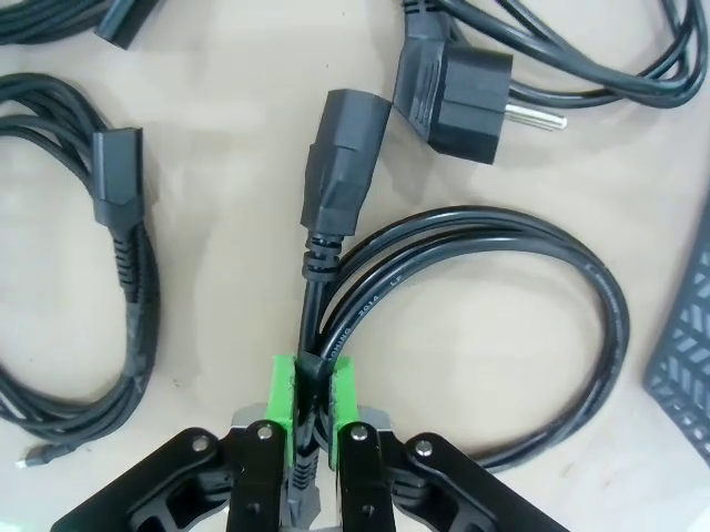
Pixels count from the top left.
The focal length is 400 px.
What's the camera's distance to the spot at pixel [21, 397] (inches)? Approximately 6.0 in.
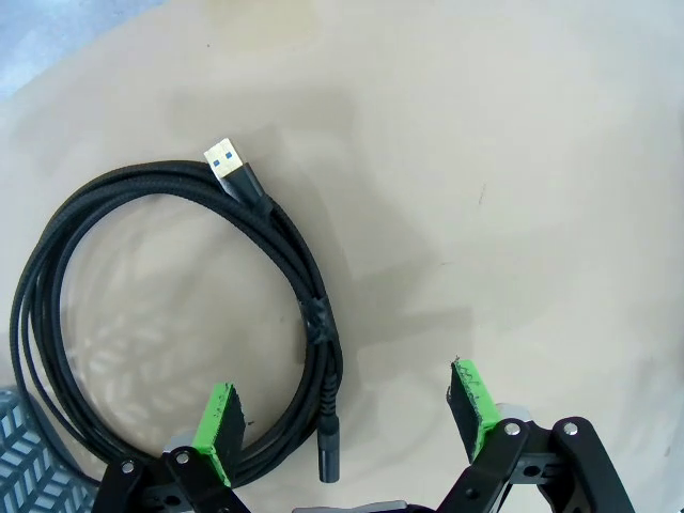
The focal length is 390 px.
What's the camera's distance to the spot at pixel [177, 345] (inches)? Approximately 6.6 in.
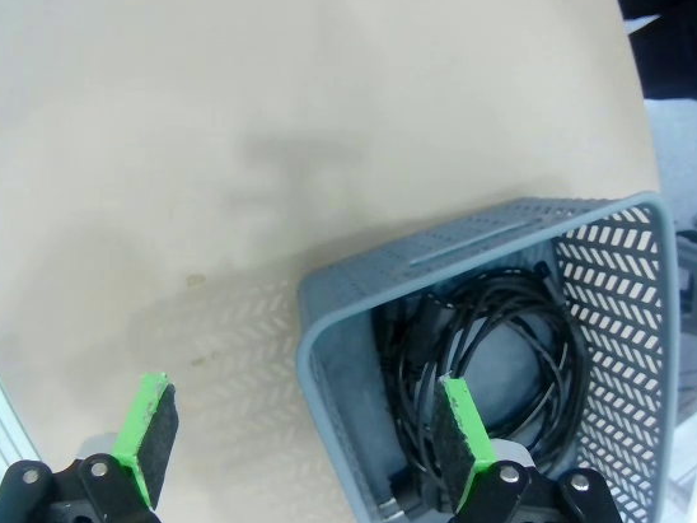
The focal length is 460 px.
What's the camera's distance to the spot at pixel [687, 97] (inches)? Approximately 23.6 in.
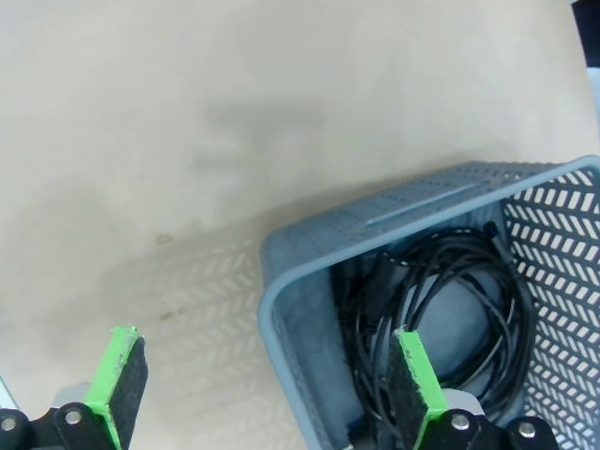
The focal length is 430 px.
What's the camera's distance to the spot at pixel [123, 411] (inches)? Approximately 4.1 in.
